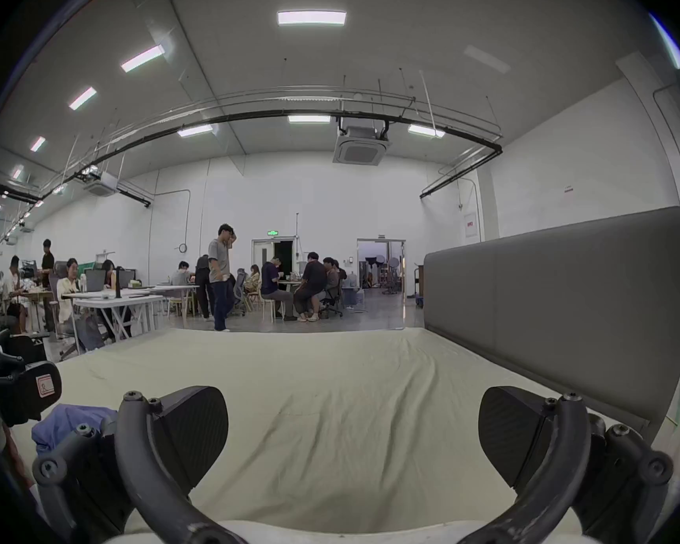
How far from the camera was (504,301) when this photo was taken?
68.3 cm

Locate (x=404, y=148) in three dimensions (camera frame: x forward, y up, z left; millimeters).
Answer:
(6943, 4378, -2214)

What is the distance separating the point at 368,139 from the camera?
3.624 m

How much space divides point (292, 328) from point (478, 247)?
11.383ft

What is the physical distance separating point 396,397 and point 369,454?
254 mm

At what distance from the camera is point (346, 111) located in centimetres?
333.6

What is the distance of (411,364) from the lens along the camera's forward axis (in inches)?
32.36

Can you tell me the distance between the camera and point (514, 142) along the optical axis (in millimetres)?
5103

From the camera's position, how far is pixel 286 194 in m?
7.162

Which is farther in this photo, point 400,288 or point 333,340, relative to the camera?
point 400,288

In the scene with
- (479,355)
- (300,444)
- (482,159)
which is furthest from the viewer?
(482,159)

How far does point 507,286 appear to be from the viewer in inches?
26.44

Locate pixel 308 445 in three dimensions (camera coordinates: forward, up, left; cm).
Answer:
(38.4, -37.2, 7.4)

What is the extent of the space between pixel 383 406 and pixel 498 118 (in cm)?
749.7

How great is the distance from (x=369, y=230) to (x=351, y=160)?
130.92 inches

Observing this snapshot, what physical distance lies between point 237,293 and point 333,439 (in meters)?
4.736

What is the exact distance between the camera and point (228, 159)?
6.902 meters

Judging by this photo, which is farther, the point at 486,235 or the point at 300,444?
the point at 486,235

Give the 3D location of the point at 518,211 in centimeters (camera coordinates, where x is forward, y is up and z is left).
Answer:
(555.6, 205.2, -574.8)

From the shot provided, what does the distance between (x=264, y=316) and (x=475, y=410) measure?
4.769 meters

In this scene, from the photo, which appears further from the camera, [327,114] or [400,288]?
[400,288]

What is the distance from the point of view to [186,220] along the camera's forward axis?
262.70 inches

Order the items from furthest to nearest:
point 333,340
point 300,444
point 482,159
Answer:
point 482,159
point 333,340
point 300,444
